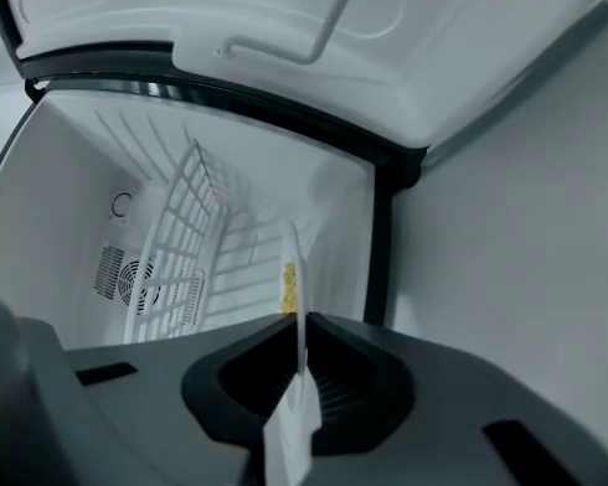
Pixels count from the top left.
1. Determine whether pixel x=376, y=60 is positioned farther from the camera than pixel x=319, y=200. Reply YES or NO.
NO
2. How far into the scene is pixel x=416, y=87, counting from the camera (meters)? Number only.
0.065
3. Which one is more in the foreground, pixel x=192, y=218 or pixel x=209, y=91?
pixel x=209, y=91
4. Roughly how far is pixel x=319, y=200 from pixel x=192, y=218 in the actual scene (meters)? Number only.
0.167
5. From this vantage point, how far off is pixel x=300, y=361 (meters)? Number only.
0.105
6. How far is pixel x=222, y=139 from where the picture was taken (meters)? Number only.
0.154
